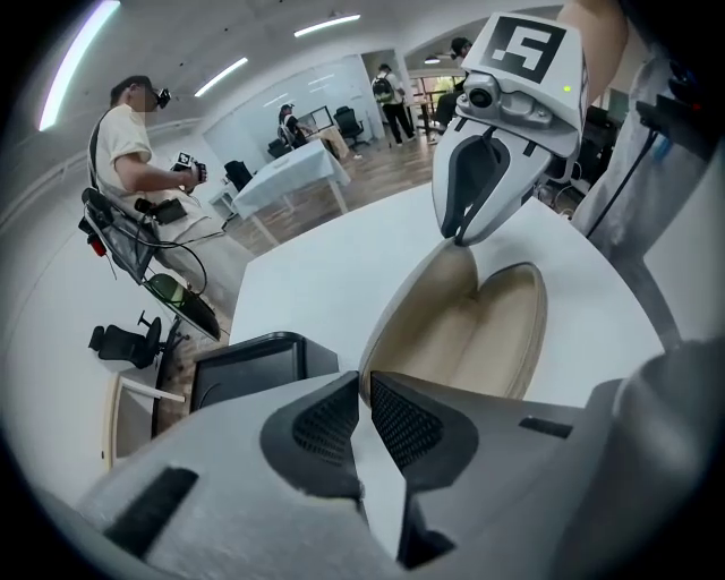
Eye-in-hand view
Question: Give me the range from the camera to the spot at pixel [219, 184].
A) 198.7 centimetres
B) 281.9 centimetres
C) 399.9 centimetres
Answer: B

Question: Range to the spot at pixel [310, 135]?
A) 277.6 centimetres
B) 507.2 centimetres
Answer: A

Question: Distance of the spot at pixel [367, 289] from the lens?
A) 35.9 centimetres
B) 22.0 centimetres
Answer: B

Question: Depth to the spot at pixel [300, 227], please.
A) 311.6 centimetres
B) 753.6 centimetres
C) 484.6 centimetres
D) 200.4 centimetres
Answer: D

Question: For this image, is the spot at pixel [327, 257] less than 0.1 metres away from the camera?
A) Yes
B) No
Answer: B

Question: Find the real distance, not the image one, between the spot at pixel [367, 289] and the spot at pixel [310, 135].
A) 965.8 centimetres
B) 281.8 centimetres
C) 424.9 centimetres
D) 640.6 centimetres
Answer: C

